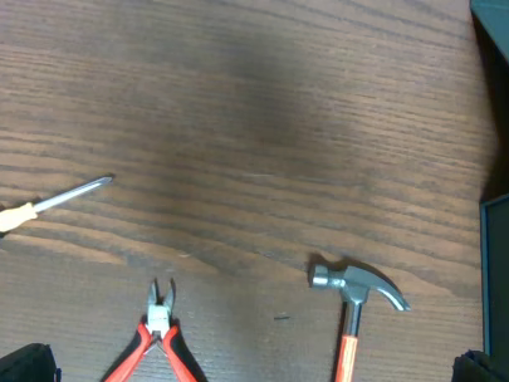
Operator: Would you disagree or agree with calling it a mistake to say the hammer at [352, 280] is left of the gripper from the camera's view?
(A) agree (B) disagree
Robot: (A)
Operator: Does moving the hammer at [352, 280] a short way to the right in the image take it farther from the pliers at [157, 328]?
(A) no (B) yes
Robot: (B)
